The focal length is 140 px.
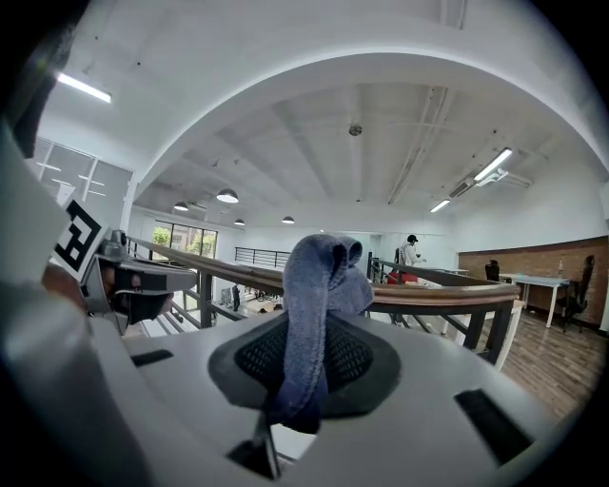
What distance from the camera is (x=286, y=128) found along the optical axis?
8.938 feet

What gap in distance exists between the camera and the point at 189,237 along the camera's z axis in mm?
6254

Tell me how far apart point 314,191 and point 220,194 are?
3.934 m

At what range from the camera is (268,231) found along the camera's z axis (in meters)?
8.050

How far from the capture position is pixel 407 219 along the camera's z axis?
545.5 centimetres

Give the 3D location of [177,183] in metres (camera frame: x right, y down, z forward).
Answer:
(-5.409, -2.415, 4.640)

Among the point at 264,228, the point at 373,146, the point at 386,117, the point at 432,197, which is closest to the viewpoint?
the point at 386,117

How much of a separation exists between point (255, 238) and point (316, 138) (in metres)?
6.692

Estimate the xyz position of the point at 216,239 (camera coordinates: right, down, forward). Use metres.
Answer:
(-5.237, -0.058, 7.666)

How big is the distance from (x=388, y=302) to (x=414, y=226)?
6677mm

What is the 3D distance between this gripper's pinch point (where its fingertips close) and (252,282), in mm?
526

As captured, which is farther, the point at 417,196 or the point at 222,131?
the point at 417,196

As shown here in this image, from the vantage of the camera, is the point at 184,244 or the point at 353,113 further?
the point at 184,244

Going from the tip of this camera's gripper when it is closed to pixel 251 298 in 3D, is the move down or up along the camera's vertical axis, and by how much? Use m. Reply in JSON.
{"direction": "down", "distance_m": 4.234}

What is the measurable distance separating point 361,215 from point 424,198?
110.07 inches

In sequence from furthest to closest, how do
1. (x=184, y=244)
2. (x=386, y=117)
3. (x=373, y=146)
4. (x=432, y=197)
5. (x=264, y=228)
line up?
(x=264, y=228) > (x=184, y=244) > (x=432, y=197) > (x=373, y=146) > (x=386, y=117)

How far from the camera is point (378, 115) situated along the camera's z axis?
6.596ft

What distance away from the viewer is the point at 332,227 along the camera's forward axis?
6.768 m

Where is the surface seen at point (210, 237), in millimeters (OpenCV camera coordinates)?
(-5444, -166, 7388)

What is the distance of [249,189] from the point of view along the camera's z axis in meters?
5.888

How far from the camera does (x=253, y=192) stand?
20.299 feet

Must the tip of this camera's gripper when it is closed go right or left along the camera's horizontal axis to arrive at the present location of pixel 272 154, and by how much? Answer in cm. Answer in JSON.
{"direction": "left", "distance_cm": 92.5}

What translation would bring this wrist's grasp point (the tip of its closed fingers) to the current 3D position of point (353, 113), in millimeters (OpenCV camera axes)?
(898, -2413, 1986)

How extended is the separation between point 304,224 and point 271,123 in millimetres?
4995

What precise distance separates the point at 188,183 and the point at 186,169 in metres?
1.163

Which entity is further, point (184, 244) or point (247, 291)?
point (247, 291)

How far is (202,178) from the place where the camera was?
14.778 ft
